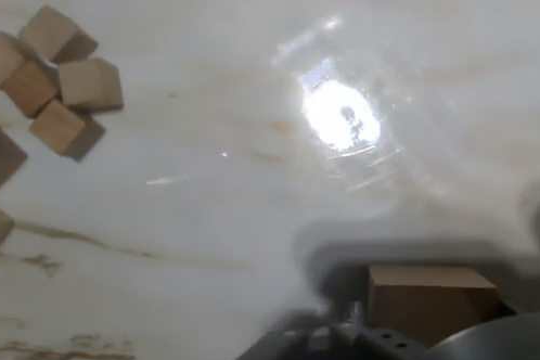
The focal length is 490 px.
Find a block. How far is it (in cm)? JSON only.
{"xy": [53, 36], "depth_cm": 22.4}
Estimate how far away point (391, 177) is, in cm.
24.4
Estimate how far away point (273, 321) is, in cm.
24.6
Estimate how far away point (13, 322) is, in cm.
24.6
